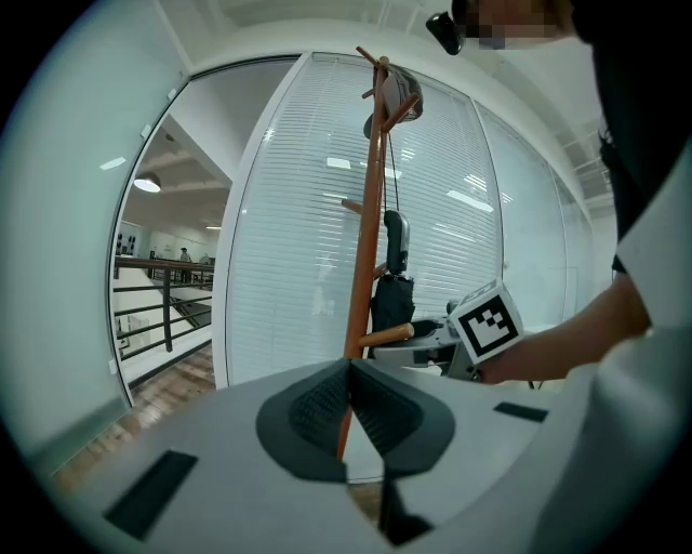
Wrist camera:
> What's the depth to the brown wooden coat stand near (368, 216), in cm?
Roughly 25.2 centimeters from the viewpoint.
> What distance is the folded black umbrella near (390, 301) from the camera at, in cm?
Looks like 23.7 centimeters.
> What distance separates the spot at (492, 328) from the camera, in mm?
Maybe 139 millimeters.
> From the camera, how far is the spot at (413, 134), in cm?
Somewhere near 53.4 centimeters.
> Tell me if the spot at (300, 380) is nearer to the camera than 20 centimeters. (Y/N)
Y
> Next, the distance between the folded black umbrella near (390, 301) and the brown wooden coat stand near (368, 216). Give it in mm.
Roughly 138 millimeters.
